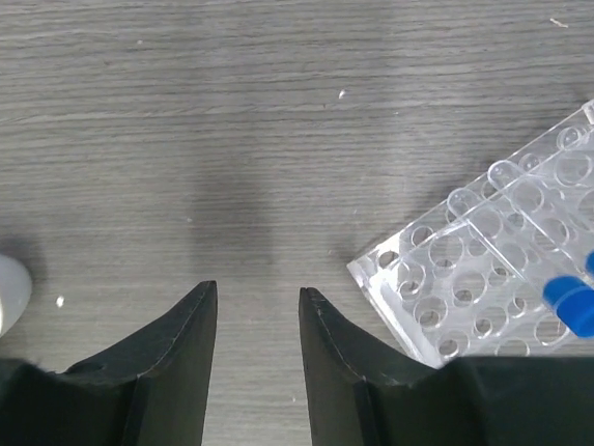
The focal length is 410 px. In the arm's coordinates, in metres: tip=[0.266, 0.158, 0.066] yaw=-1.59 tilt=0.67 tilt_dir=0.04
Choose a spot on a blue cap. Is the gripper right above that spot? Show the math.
Blue cap: pixel (569, 296)
Spot straight below the gripper: (264, 262)
Error right in the image ≈ 0.094 m
Error up in the image ≈ 0.011 m, ignoring height (the point only appears below the landing spot because of the viewpoint)
Image right, in the arm's axes = (cos(yaw), sin(yaw)) = (cos(-1.59), sin(-1.59)) = (-0.019, -1.000)
Image up, in the arm's axes = (-sin(yaw), cos(yaw)) = (1.000, -0.019)
Move = error right · image right + error up · image up = 0.094 · (-0.019, -1.000) + 0.011 · (1.000, -0.019) = (0.009, -0.094) m
Goal = tip + move = (0.266, 0.158) + (0.009, -0.094) = (0.275, 0.064) m
Distance to move = √(0.009² + (-0.094)²) = 0.094 m
Lined up (within 0.02 m)? 0.094 ≥ 0.02, so no
